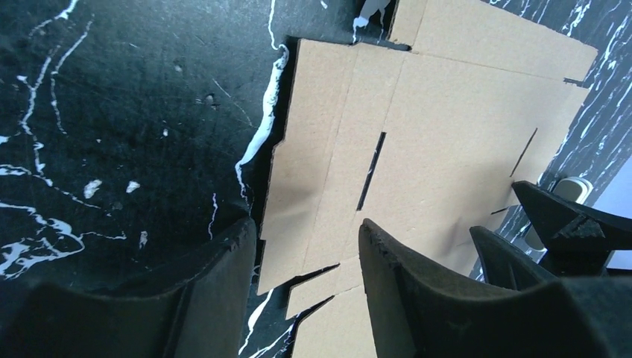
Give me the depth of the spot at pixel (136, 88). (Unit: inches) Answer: 3.8 inches, roughly.
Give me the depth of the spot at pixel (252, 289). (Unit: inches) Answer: 6.9 inches, roughly.
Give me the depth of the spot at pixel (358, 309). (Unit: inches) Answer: 10.2 inches, roughly.
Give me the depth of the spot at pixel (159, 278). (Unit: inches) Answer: 2.9 inches, roughly.
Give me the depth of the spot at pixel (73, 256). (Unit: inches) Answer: 4.4 inches, roughly.
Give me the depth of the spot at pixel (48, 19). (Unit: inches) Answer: 3.1 inches, roughly.
